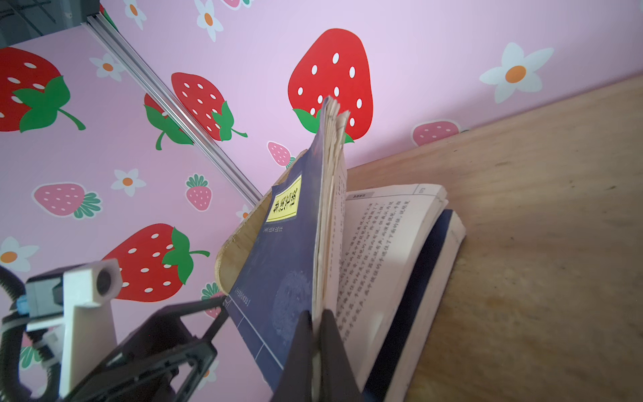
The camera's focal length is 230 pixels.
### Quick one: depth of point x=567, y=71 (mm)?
246 mm.

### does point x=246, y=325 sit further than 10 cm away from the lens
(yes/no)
Yes.

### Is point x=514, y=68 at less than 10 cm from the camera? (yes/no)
No.

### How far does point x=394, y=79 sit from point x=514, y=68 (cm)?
13.8 cm.

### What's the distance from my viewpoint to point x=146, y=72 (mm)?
574 mm.

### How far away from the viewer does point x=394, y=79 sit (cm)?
33.3 cm.

